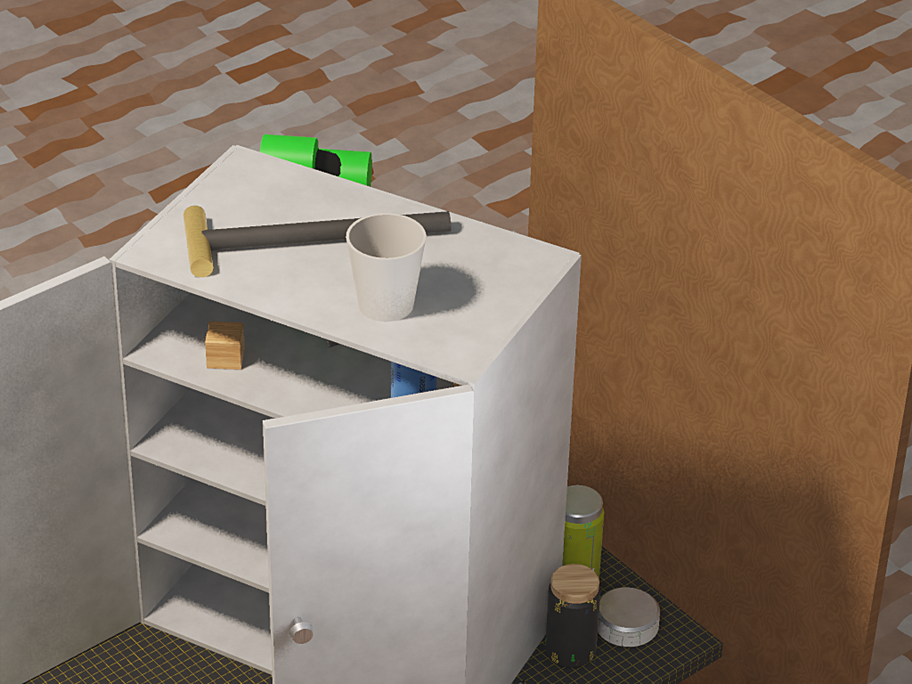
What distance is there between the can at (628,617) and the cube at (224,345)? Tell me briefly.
Approximately 0.68 metres.
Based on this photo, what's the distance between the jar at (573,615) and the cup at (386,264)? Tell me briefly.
approx 0.63 metres
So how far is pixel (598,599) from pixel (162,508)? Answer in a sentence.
The distance is about 0.58 metres.
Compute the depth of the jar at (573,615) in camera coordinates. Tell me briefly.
Somewhere near 3.21 metres.
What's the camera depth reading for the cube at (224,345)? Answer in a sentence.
That's 3.01 metres.
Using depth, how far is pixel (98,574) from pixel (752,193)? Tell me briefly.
roughly 1.00 metres
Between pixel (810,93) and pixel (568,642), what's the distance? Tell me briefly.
Somewhere around 2.64 metres.
